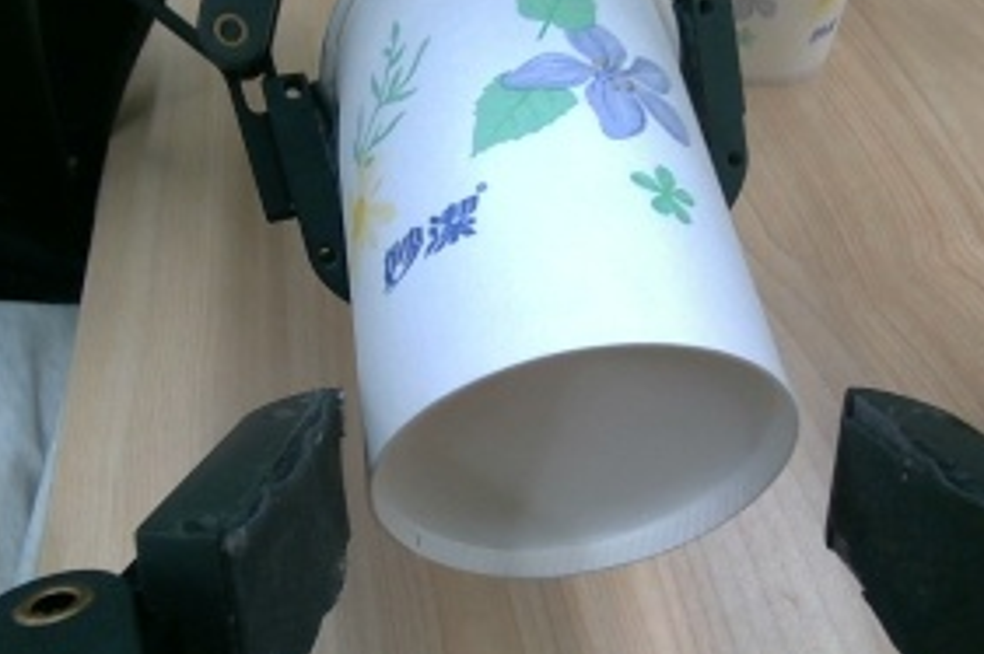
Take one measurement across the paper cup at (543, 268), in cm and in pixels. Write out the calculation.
Actual size ≈ 5.3 cm
Opposite edges: (352, 291), (738, 246)
Size in pixels = √((738 − 352)² + (291 − 246)²) = 389 px
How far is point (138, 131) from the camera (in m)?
0.348
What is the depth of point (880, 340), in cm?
23.8
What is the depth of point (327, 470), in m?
0.090
